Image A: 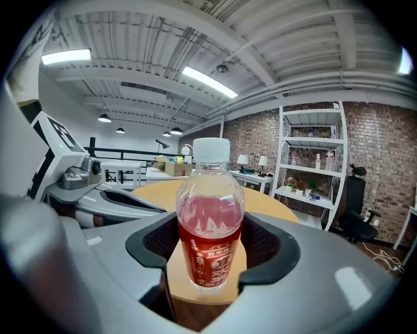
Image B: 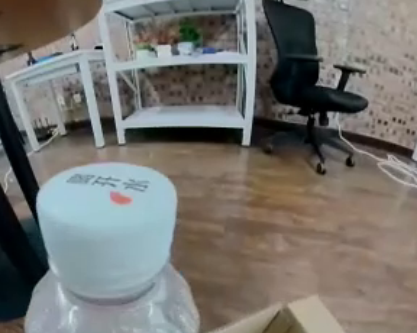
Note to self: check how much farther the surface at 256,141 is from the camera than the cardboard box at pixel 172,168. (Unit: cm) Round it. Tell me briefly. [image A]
138 cm behind.
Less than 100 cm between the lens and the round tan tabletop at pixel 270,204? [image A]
yes
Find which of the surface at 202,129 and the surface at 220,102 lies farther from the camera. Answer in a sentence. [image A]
The more distant is the surface at 202,129.
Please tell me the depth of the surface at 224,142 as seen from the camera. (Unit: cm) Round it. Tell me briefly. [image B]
Close to 176 cm.
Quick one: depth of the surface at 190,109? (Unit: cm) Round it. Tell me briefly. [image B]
202 cm, roughly.
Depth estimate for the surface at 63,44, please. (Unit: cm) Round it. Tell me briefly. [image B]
Around 196 cm.
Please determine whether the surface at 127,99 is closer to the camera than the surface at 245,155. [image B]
no
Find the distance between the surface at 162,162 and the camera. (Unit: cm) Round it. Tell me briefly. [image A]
About 114 cm.
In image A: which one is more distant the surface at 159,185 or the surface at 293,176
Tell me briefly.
The surface at 293,176, by depth.
